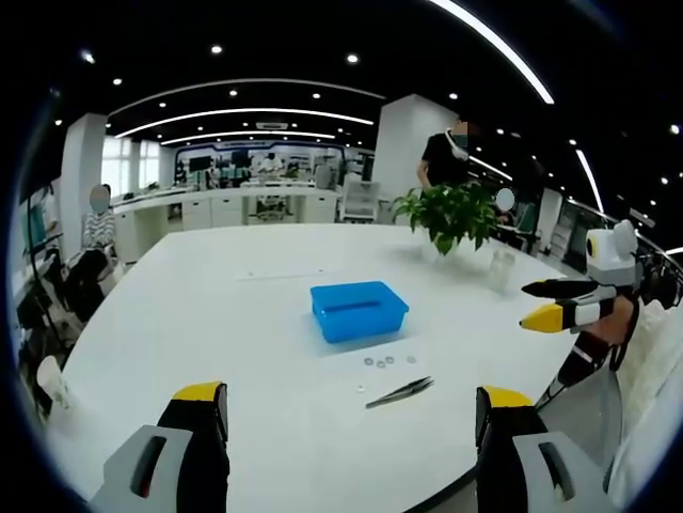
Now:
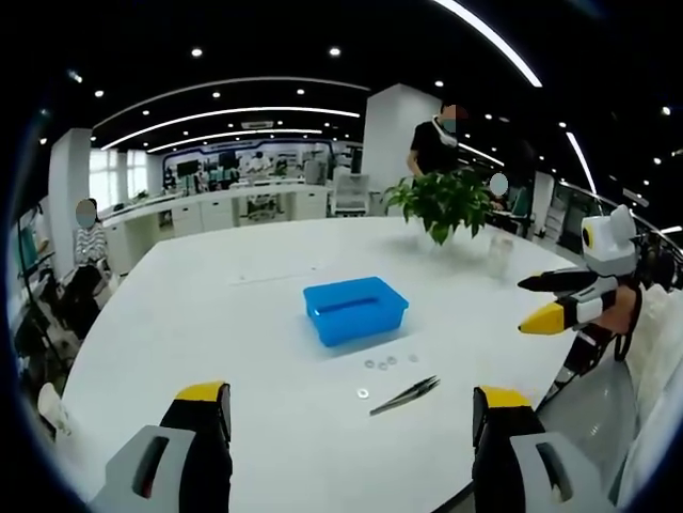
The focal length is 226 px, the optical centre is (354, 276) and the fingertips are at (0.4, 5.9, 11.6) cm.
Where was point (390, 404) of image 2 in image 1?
[385, 399]
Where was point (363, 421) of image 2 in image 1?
[359, 414]
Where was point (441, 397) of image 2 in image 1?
[435, 396]
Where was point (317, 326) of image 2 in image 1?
[321, 324]
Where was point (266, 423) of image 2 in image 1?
[265, 414]
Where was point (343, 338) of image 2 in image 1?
[345, 336]
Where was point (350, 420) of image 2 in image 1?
[347, 415]
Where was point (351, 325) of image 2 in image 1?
[354, 325]
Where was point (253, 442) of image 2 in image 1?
[250, 434]
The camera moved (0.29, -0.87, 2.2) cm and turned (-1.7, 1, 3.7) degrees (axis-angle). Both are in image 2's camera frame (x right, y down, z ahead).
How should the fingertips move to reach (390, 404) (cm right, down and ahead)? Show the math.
Same point in image 1: (385, 399)
Lens distortion: too large to triangulate
Depth ≈ 26.8 cm
Right of the camera ≈ 4.9 cm
Down from the camera ≈ 17.1 cm
Offset = (right, down, depth) - fingertips = (4.9, 17.1, 26.8) - (0.4, 5.9, 11.6) = (4.5, 11.2, 15.2) cm
Would the fingertips close on that exact spot? no
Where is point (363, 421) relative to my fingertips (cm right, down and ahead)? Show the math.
Same point in image 1: (359, 414)
Lens distortion: too large to triangulate
Depth ≈ 24.4 cm
Right of the camera ≈ 1.1 cm
Down from the camera ≈ 18.3 cm
Offset = (right, down, depth) - fingertips = (1.1, 18.3, 24.4) - (0.4, 5.9, 11.6) = (0.7, 12.4, 12.8) cm
Would the fingertips close on that exact spot? no
